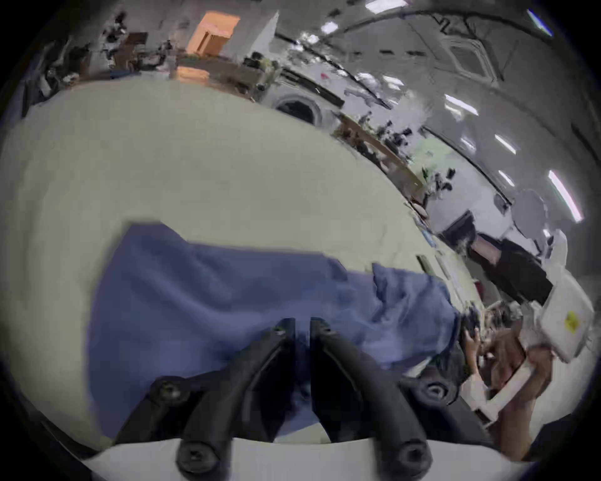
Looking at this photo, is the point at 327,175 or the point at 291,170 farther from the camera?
the point at 327,175

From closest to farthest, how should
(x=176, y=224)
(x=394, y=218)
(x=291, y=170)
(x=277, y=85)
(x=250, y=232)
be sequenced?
(x=176, y=224) → (x=250, y=232) → (x=291, y=170) → (x=394, y=218) → (x=277, y=85)

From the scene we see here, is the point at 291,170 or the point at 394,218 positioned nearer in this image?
the point at 291,170

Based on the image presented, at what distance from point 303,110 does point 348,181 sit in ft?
3.554

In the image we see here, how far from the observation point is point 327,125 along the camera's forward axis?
126.3 centimetres

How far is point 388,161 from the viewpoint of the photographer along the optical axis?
4041 mm

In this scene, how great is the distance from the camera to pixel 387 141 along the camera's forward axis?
192.4 centimetres

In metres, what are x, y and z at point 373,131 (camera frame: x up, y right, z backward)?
(3.730, 2.466, -4.986)

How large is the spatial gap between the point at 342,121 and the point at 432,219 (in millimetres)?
3833

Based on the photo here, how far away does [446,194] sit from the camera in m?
3.264

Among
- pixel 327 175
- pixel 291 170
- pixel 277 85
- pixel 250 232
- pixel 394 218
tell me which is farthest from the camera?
pixel 277 85

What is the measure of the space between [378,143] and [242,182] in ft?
5.376

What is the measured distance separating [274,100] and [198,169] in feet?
4.118

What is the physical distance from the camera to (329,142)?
73.7 cm

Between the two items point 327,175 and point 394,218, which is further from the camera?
point 394,218

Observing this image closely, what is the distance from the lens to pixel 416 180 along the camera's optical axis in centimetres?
183.2

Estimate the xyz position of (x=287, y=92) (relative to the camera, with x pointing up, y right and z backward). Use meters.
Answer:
(1.067, -0.095, -0.990)

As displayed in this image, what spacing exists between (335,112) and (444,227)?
13.840 feet

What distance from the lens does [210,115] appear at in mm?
325

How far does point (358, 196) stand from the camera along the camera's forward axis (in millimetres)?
438

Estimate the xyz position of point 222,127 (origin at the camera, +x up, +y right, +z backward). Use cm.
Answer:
(24.4, -16.8, -31.0)

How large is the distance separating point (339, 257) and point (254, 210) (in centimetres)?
12.7

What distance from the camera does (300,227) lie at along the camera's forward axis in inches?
9.08
